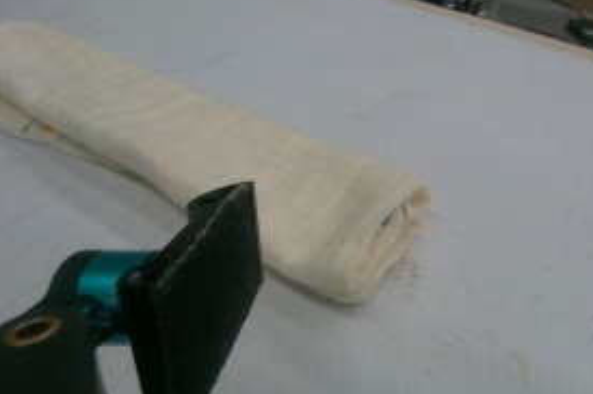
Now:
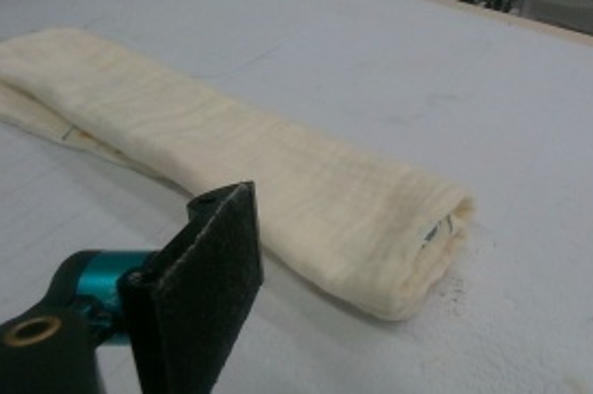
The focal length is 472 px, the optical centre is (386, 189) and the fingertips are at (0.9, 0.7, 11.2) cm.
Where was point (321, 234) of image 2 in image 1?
[282, 222]
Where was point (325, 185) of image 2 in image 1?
[287, 176]
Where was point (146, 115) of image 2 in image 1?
[108, 109]
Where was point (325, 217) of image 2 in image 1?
[286, 207]
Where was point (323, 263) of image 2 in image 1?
[283, 249]
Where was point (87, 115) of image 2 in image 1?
[48, 109]
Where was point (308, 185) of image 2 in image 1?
[270, 176]
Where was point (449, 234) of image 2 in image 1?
[403, 222]
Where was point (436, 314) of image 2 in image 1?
[391, 297]
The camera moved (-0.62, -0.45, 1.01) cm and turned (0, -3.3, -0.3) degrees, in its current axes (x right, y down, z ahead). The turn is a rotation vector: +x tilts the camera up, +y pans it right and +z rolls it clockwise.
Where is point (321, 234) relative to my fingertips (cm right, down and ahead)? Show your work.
Same point in image 1: (282, 222)
Lens distortion: small
Corrected for the turn = (282, 222) rotated by (0, 3.3, 0.3) degrees = (310, 221)
Disparity in y = 221 - 234 = -13 px
Pixels from centre = 221 - 189 = 32 px
Depth = (focal length · move down - pixels from centre · move ahead) / disparity = (472 · (-0.45) - 32 · 1.01) / (-13) = (-212.4 - 32.32) / (-13) = -244.72 / (-13) = 18.8 cm
Right of the camera = (x - centre x) · depth / focal length = (321 - 386) · 18.8 / 472 = -2.6 cm
Down from the camera = (y - centre y) · depth / focal length = (234 - 189) · 18.8 / 472 = 1.8 cm
Offset = (right, down, depth) - fingertips = (-2.6, 1.8, 18.8) - (0.9, 0.7, 11.2) = (-3.5, 1.1, 7.6) cm
Between the fingers? no
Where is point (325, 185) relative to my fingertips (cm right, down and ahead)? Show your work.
Same point in image 1: (287, 176)
Lens distortion: small
Corrected for the turn = (287, 176) rotated by (0, 3.3, 0.3) degrees = (315, 176)
Disparity in x = 315 - 325 = -10 px
Pixels from centre = 315 - 386 = -71 px
Depth = (focal length · move right - pixels from centre · move ahead) / disparity = (472 · (-0.62) - (-71) · 1.01) / (-10) = (-292.64 - (-71.71)) / (-10) = -220.93 / (-10) = 22.1 cm
Right of the camera = (x - centre x) · depth / focal length = (325 - 386) · 22.1 / 472 = -2.9 cm
Down from the camera = (y - centre y) · depth / focal length = (185 - 189) · 22.1 / 472 = -0.2 cm
Offset = (right, down, depth) - fingertips = (-2.9, -0.2, 22.1) - (0.9, 0.7, 11.2) = (-3.8, -0.9, 10.9) cm
Between the fingers? no
